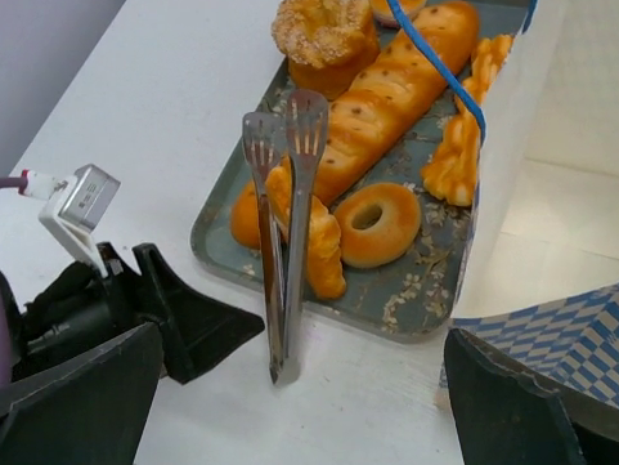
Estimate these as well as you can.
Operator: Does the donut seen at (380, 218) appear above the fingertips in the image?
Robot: yep
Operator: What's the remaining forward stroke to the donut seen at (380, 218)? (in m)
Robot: 0.301 meters
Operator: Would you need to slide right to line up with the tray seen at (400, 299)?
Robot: yep
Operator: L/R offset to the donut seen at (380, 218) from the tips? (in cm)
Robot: right by 6.4 centimeters
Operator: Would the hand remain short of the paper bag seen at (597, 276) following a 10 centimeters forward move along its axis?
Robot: yep
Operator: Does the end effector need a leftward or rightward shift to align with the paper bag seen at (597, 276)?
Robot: right
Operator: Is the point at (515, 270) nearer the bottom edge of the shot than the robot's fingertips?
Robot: nope
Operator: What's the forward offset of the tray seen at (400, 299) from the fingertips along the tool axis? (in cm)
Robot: 22.9 centimeters
